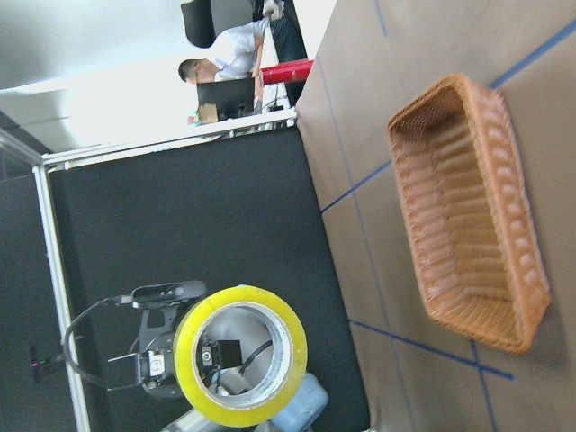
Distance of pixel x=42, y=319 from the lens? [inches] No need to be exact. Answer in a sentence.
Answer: Relative to the camera, pixel x=42, y=319 sits at a depth of 53 in.
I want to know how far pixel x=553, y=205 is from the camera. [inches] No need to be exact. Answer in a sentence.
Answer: The camera is separated from pixel x=553, y=205 by 19 in.
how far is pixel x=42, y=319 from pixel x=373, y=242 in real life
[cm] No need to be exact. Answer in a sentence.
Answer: The Euclidean distance from pixel x=373, y=242 to pixel x=42, y=319 measures 109 cm.
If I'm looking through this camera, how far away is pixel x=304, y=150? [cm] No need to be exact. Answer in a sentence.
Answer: From where the picture was taken, pixel x=304, y=150 is about 158 cm away.
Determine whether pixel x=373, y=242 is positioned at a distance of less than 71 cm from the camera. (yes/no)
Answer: no
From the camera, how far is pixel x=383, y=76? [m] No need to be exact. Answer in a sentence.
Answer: Relative to the camera, pixel x=383, y=76 sits at a depth of 0.82 m.
